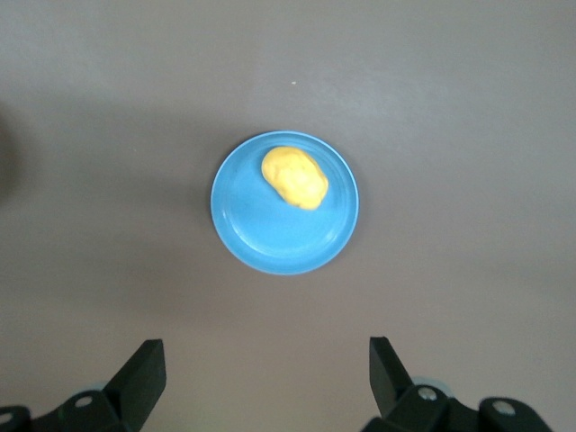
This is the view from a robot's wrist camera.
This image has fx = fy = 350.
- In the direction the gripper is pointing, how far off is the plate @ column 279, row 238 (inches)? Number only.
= 12.8
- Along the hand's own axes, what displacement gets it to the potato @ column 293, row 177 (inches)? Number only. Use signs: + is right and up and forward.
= [0.7, 3.0, 10.5]
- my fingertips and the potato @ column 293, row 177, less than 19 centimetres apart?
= nope
